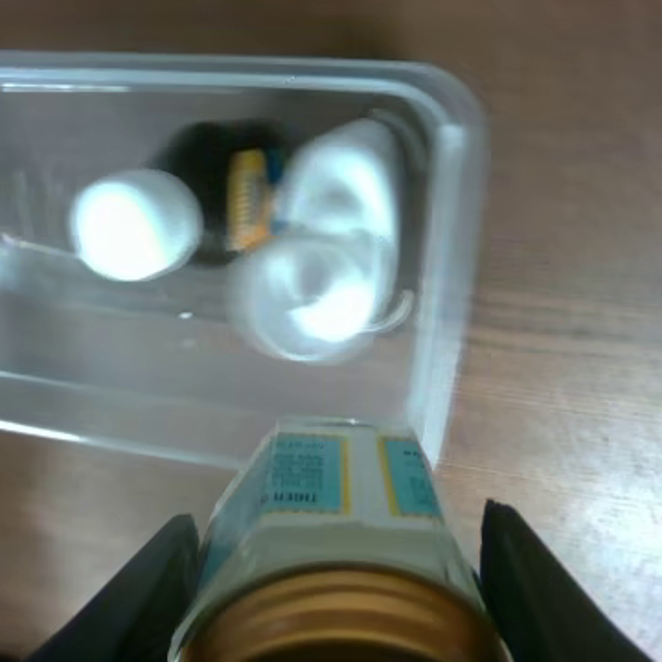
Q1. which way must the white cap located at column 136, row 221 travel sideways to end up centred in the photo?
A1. right

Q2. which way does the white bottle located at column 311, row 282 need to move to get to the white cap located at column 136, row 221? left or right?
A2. left

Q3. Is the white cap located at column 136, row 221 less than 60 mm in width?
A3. Yes

